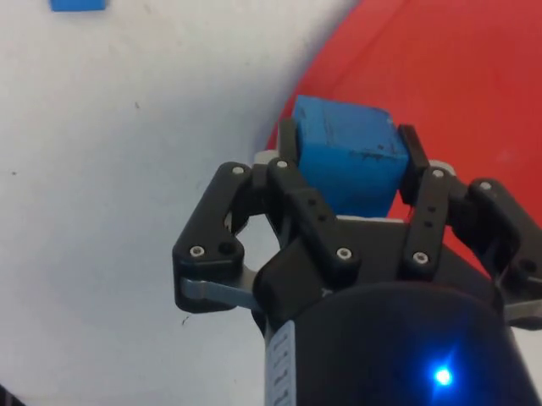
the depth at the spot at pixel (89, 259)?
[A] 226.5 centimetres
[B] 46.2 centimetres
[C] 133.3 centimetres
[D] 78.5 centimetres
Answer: B
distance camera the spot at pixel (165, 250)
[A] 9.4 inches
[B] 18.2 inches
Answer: B
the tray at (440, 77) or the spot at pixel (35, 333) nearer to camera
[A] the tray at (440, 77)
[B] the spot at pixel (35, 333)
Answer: A
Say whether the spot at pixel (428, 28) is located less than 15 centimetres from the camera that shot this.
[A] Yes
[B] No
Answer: B
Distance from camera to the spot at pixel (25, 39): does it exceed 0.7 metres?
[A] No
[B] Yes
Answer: A
